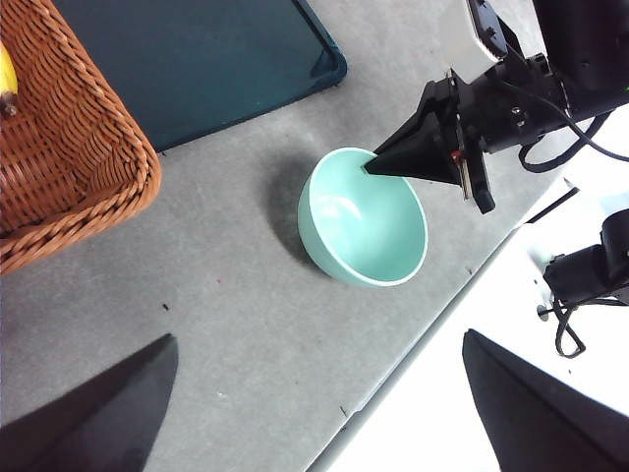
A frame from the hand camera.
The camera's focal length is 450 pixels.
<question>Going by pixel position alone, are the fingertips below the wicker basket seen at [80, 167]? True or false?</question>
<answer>True.</answer>
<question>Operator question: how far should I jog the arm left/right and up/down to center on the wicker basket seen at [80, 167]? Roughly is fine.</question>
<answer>About 16 centimetres to the left and 1 centimetre up.</answer>
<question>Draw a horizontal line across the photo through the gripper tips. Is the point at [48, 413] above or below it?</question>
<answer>In the photo, the point at [48, 413] is below the gripper tips.</answer>
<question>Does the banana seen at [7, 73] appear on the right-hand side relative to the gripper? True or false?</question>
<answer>False.</answer>
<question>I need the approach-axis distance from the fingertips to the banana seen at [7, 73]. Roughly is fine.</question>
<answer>18 centimetres from the fingertips.</answer>
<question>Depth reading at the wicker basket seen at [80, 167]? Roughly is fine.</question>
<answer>Looks like 30 centimetres.</answer>
